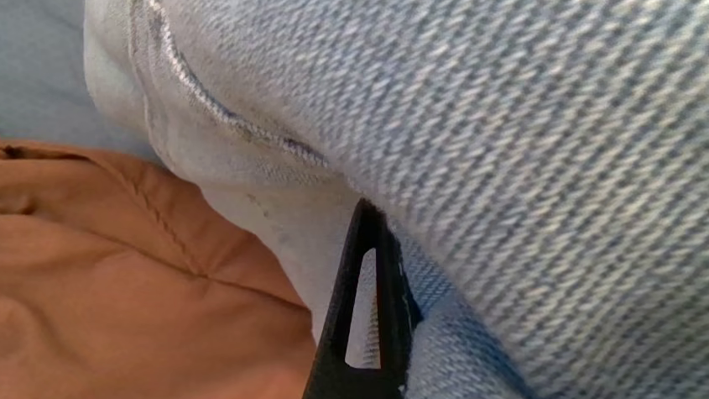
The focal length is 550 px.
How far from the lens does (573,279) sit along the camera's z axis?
0.06 metres

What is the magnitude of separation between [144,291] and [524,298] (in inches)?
11.19

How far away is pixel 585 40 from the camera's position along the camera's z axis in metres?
0.05

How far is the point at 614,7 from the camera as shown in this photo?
0.05 m

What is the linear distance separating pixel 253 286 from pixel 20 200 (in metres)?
0.13

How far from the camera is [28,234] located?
286mm

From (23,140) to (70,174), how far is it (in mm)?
27

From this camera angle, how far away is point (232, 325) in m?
0.31

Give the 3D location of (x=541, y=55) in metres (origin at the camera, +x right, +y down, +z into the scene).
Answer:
(0.018, -0.014, 0.053)

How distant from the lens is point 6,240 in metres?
0.28

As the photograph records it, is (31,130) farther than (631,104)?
Yes

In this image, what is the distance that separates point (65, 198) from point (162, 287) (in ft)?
0.23

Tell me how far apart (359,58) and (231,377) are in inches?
10.51

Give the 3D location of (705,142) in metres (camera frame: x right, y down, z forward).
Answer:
(0.032, -0.005, 0.050)

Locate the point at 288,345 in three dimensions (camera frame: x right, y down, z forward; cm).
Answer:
(-3.8, 8.6, 32.1)

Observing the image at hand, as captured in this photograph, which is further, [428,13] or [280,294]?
[280,294]

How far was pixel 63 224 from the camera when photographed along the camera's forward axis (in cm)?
29.8

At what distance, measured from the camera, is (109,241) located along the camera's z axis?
30.9 cm

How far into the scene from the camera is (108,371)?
0.28m

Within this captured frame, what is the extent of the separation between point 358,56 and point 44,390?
26.3 centimetres

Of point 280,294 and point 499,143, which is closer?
point 499,143
